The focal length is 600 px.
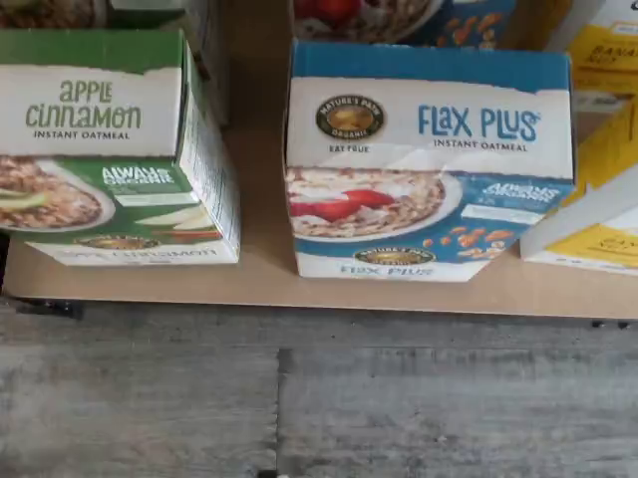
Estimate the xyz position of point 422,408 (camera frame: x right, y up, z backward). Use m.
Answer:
(0.080, -0.134, -0.507)

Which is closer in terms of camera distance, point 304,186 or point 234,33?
point 304,186

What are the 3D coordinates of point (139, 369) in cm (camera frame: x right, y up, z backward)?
(-16.0, -10.2, -51.4)

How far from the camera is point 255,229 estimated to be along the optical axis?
1.495 ft

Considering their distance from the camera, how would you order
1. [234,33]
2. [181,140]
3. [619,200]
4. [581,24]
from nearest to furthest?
[181,140], [619,200], [581,24], [234,33]

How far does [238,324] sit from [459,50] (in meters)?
0.326

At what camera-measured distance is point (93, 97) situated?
0.856 ft

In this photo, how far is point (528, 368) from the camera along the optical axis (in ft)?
1.686

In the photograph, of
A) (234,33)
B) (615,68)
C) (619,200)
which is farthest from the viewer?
(234,33)

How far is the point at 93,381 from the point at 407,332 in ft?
0.888

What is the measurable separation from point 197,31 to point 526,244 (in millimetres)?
268

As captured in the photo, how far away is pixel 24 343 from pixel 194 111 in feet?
1.125

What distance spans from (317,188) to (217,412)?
0.993 feet

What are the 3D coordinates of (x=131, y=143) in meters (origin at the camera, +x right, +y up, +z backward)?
(-0.083, 0.045, -0.256)

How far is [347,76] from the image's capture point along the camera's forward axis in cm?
26.3

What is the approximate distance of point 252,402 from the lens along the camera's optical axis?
0.508m

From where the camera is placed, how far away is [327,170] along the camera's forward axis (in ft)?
0.831

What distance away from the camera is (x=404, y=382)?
20.12 inches

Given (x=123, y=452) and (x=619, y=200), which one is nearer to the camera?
(x=619, y=200)

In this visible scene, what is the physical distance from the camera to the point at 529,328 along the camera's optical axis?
0.521 metres

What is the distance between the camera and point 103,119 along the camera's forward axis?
0.258 metres

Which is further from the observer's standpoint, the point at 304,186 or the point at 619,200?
the point at 619,200

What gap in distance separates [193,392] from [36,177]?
290 millimetres
